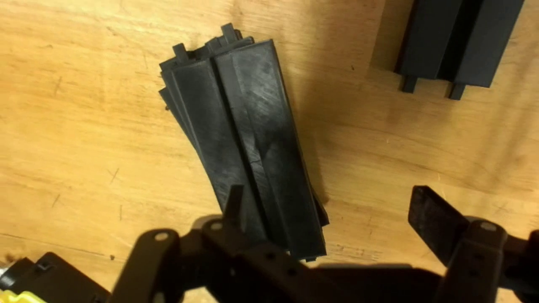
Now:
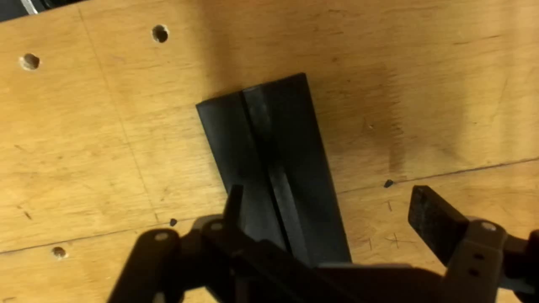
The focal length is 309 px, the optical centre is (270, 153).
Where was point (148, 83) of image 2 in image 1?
out of view
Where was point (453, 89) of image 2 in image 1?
out of view
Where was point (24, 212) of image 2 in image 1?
out of view
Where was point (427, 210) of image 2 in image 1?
on the gripper
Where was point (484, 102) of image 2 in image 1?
out of view
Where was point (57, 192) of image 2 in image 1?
out of view
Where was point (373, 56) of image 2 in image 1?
out of view
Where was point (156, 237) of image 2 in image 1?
on the gripper
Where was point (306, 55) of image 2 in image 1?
out of view
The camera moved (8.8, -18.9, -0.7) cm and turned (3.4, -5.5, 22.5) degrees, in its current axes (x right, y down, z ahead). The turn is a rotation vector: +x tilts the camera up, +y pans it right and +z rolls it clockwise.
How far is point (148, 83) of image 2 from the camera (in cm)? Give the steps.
In image 1: out of view, so can't triangulate
Depth ≈ 17.9 cm
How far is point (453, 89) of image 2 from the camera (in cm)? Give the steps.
In image 1: out of view, so can't triangulate
Depth ≈ 17.6 cm
